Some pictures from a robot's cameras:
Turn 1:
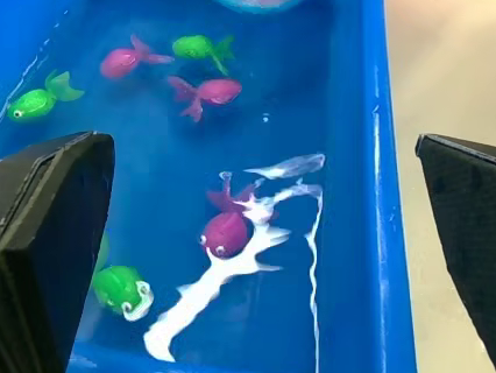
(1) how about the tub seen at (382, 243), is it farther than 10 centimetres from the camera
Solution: Yes.
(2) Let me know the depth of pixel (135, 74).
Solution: 25.0 centimetres.
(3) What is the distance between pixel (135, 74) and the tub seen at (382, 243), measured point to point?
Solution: 17.2 centimetres.
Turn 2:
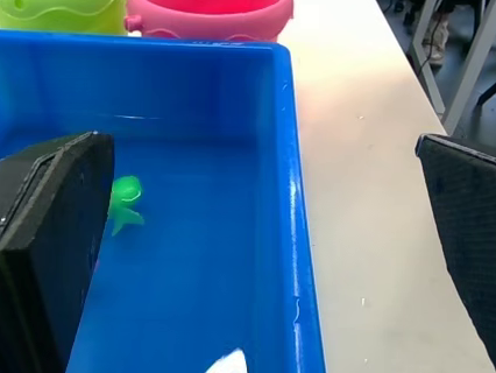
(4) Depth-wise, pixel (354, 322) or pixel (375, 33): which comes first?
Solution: Pixel (354, 322).
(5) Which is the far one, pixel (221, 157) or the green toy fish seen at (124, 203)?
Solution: Pixel (221, 157).
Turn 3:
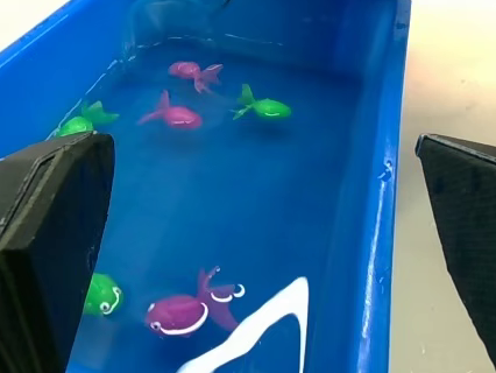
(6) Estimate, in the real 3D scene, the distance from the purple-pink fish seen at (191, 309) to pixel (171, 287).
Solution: 1.7 centimetres.
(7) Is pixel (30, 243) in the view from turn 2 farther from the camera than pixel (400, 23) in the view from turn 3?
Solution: No.
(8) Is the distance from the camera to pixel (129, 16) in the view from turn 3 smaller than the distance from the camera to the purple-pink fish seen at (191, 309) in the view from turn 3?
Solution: No.
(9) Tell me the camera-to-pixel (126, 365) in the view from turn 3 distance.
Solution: 18.2 centimetres.
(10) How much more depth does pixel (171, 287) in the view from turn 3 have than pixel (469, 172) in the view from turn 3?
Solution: 12.4 centimetres.
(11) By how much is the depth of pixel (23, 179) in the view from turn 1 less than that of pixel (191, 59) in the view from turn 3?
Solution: 26.5 centimetres.
